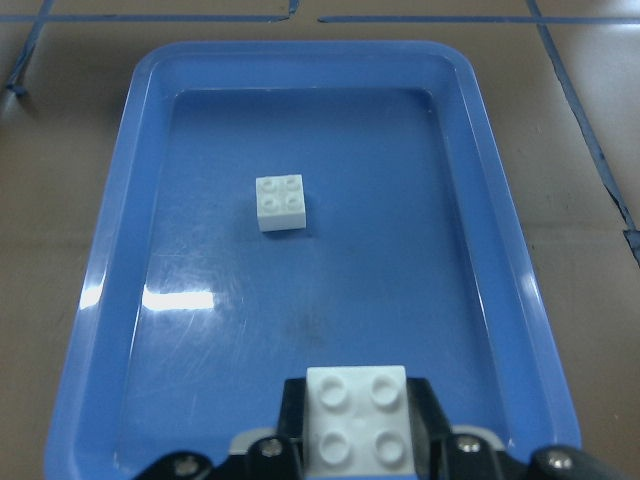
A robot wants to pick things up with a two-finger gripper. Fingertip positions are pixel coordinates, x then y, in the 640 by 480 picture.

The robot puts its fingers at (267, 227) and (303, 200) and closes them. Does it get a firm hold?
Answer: No

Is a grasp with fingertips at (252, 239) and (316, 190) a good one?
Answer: Yes

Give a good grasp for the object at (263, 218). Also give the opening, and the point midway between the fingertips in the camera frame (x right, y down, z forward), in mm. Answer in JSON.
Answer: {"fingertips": [[243, 213], [319, 205]], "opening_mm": 53, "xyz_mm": [-31, -19, 321]}

